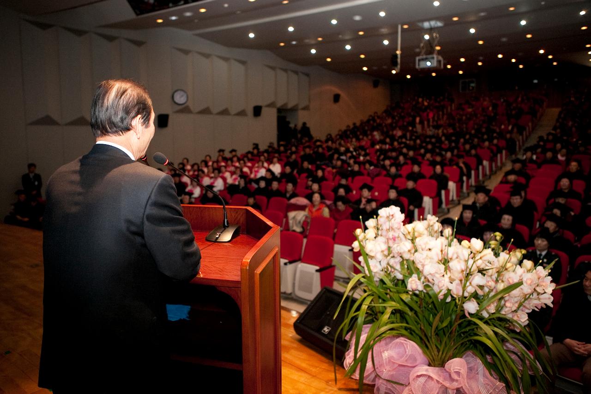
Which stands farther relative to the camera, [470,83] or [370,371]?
[470,83]

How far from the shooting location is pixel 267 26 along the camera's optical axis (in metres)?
11.6

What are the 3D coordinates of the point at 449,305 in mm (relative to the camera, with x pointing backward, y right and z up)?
(-1405, 518, -364)

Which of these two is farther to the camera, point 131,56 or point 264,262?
point 131,56

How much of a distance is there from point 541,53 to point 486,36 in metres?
4.47

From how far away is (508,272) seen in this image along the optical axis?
1321 mm

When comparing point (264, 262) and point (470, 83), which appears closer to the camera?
point (264, 262)

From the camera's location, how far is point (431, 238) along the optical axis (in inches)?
54.6

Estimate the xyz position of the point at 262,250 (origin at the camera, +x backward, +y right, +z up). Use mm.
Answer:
(-1414, -110, -179)

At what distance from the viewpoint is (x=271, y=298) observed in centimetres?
159

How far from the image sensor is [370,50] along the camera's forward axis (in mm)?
14523

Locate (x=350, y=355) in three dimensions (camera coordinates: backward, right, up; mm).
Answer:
(-1579, 208, -596)

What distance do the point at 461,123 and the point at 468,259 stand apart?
18.9 meters

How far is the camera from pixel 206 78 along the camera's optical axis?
46.0 feet

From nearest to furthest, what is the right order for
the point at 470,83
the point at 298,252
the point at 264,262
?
the point at 264,262, the point at 298,252, the point at 470,83

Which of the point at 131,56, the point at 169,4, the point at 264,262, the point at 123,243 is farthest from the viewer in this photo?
the point at 131,56

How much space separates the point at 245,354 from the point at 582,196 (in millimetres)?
7740

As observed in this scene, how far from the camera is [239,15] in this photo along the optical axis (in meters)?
10.7

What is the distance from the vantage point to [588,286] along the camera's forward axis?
10.7 feet

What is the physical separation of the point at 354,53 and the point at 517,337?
15.2 meters

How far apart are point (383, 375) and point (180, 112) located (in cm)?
1300

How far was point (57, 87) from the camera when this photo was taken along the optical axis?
10.1m

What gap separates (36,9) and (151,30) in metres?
3.55
